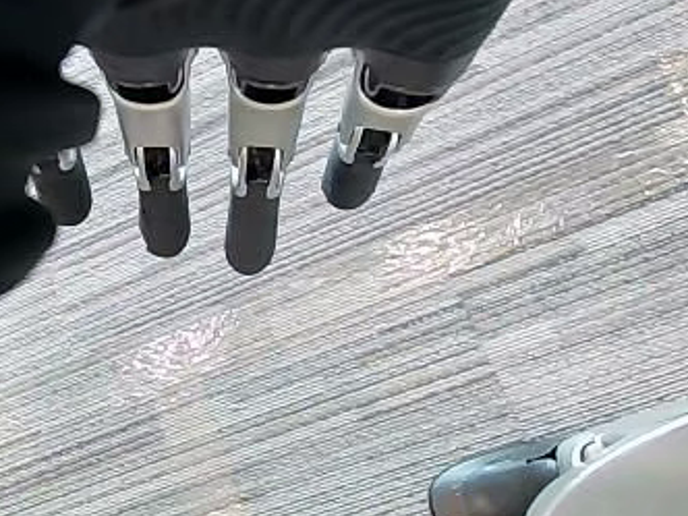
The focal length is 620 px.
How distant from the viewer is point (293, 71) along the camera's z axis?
4.31 inches

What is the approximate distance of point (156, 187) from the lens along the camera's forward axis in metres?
0.149

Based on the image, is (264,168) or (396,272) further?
(396,272)

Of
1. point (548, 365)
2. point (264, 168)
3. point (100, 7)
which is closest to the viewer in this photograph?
point (100, 7)

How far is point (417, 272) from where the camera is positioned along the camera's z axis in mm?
569

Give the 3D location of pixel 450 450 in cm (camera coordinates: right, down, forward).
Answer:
(8.4, 15.8, 53.8)

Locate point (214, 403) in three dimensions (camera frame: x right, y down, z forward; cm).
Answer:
(-11.9, 13.5, 56.5)

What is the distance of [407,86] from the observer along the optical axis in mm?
115

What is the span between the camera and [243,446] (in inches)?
21.82

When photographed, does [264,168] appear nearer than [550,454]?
Yes

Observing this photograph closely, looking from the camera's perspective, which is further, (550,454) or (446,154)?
(446,154)

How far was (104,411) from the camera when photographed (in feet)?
1.884

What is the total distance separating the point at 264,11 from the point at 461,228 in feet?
1.681

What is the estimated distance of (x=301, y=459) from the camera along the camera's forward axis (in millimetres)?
548

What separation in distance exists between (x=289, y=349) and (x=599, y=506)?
36.3 centimetres

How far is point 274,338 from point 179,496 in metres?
0.170

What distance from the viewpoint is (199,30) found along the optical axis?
7.5 cm

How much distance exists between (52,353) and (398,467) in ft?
1.157

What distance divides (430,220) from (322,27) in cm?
50.4

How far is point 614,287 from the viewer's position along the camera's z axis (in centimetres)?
55.3

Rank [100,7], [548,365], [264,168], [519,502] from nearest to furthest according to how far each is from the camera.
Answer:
[100,7], [264,168], [519,502], [548,365]

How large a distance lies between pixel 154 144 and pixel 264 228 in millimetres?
49

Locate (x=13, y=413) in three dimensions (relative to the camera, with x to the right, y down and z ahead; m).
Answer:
(-0.337, 0.161, 0.585)
